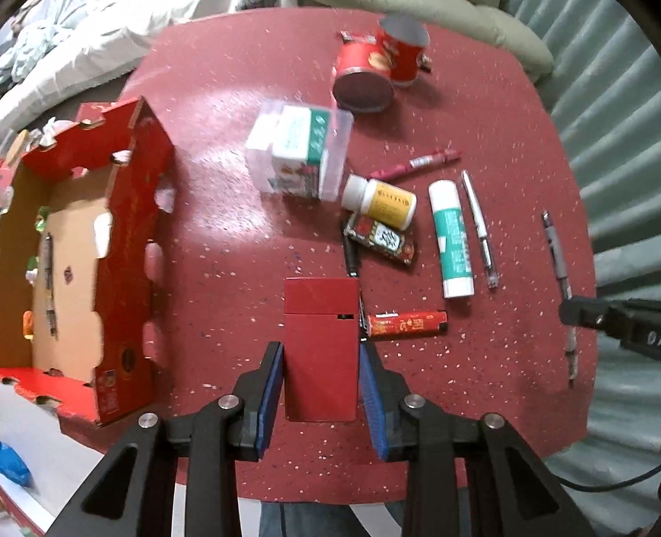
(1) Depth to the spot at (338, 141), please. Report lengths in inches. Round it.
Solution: Roughly 9 inches.
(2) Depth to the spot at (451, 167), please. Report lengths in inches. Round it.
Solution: Roughly 12 inches.
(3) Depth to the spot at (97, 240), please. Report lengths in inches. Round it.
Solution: Roughly 9 inches.
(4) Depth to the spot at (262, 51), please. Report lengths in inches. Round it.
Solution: Roughly 13 inches.
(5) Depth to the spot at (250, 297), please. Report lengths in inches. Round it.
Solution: Roughly 10 inches.
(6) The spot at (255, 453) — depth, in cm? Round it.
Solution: About 7 centimetres.
